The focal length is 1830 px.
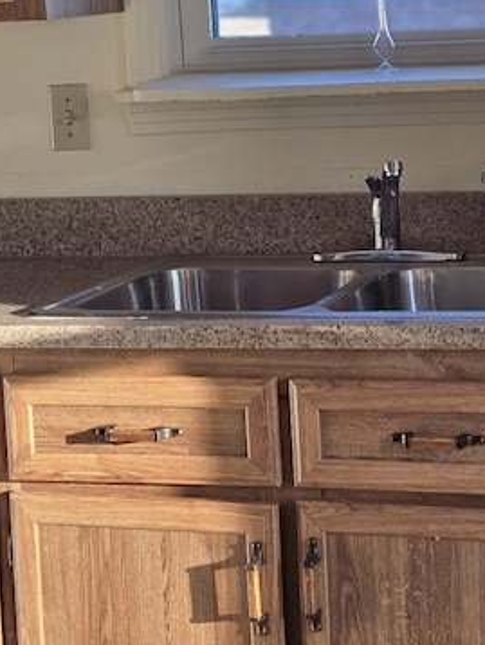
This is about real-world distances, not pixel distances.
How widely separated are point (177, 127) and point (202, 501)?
841 mm

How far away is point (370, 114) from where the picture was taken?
307 centimetres

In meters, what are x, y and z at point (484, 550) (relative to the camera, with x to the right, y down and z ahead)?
(0.32, 0.31, 2.47)

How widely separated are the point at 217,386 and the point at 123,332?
0.15 metres

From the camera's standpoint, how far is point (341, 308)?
2.81 metres

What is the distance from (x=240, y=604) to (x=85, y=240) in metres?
0.90

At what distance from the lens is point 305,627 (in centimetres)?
257

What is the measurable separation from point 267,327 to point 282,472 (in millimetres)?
209

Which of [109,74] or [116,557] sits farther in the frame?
[109,74]

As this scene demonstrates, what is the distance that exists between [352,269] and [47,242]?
0.63m

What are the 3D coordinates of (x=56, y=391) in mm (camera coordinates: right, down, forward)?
(-263, 97, 2632)

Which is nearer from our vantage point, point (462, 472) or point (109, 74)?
point (462, 472)

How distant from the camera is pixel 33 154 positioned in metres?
3.30

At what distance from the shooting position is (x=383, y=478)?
2495 millimetres

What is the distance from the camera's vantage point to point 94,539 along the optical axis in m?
2.66

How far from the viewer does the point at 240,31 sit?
10.6 feet

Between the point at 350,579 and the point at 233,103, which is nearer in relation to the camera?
the point at 350,579

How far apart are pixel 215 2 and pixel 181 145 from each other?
0.88ft

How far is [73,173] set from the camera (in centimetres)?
328

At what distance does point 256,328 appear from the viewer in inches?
98.4

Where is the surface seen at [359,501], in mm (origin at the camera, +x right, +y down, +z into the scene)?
(161, 244, 2515)
